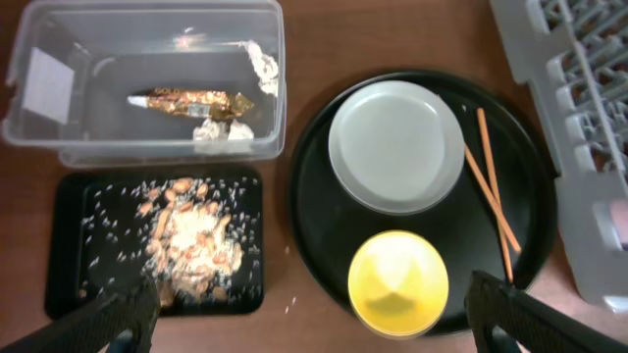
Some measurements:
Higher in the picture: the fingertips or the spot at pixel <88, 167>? the spot at pixel <88, 167>
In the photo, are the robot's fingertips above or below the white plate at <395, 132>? below
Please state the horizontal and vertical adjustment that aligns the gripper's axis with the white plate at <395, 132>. right by 116 millimeters and down by 71 millimeters
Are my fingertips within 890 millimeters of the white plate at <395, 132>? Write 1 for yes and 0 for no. 1
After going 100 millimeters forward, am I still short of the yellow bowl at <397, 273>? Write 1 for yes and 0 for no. 1
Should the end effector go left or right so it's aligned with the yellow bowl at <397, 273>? right
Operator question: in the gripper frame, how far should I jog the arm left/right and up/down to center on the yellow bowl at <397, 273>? right by 107 millimeters and down by 220 millimeters
